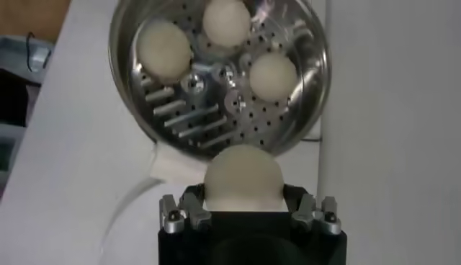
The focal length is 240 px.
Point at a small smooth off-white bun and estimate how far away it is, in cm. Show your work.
Location: (163, 48)
Endpoints: (164, 21), (164, 79)
Span in the image = 79 - 21 = 58 px
Actual span ≈ 8.1 cm
Distance = focal length · actual span / span in the image = 240 · 8.1 / 58 = 33.5 cm
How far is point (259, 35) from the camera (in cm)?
39.7
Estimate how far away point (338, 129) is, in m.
0.524
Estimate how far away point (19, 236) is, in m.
0.397
